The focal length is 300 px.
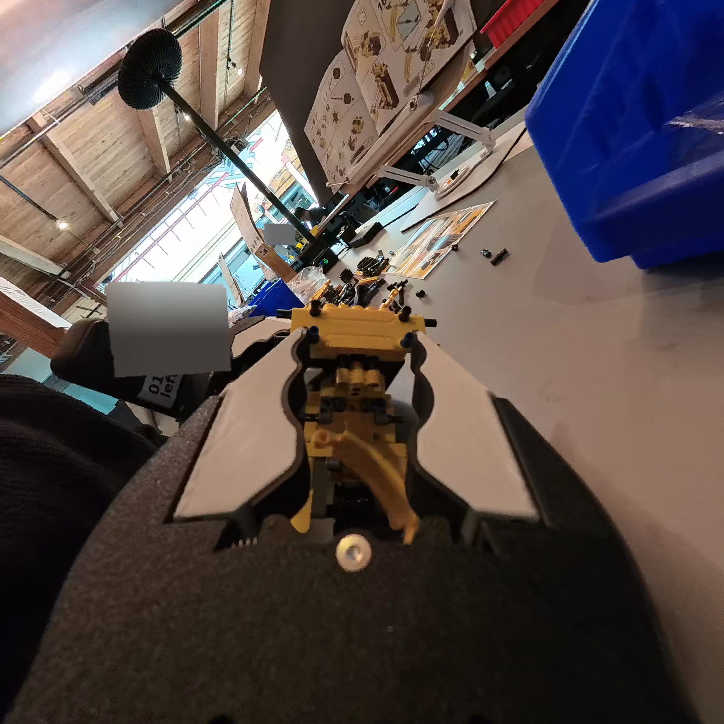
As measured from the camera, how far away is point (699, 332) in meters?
0.13

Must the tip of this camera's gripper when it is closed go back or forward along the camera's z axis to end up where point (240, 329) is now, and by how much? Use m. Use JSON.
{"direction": "forward", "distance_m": 0.094}

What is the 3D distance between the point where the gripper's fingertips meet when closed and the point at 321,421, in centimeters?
5.2

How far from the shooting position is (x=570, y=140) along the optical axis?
0.464 feet

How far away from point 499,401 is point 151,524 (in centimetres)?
9.1

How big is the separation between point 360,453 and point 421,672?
12.0 centimetres

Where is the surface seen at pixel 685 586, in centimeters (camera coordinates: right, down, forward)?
(9.3, 6.5, 8.8)

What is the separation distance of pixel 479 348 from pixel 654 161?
0.491 feet

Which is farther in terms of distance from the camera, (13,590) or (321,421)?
(13,590)

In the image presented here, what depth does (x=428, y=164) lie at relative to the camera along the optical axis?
9.632 feet

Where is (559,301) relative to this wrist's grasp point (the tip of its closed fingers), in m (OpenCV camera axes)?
(0.125, -0.024, 0.039)

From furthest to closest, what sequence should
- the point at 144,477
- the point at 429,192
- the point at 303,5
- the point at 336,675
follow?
the point at 429,192 → the point at 303,5 → the point at 144,477 → the point at 336,675

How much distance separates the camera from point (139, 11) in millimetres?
2007

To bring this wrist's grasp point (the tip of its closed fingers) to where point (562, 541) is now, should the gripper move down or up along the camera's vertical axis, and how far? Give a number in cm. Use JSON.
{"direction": "down", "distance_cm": 4.9}

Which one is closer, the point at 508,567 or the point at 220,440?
the point at 508,567

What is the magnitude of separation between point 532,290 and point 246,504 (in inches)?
8.97

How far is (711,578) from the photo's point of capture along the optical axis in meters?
0.09

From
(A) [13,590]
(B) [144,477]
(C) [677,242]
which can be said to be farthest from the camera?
(A) [13,590]

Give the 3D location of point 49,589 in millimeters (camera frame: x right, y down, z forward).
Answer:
(-205, 149, 199)

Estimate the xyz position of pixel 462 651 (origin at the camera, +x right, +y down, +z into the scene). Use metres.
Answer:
(0.014, 0.040, 0.042)

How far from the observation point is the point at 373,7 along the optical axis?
363 millimetres

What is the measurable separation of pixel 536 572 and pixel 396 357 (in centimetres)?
11.0

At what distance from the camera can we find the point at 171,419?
1.04 metres

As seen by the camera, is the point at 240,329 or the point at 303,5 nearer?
the point at 240,329

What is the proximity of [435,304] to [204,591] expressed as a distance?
0.977ft

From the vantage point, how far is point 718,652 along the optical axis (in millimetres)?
77

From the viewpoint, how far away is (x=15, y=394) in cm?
27.0
